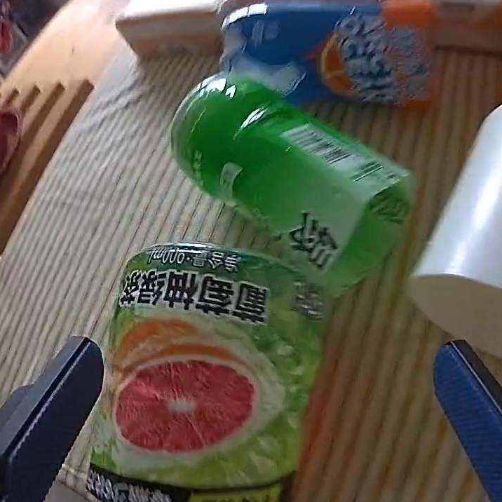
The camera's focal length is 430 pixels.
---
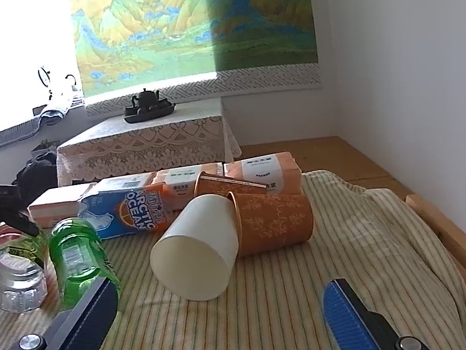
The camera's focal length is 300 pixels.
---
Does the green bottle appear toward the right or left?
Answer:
Left.
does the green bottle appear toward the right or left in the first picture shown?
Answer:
Right.
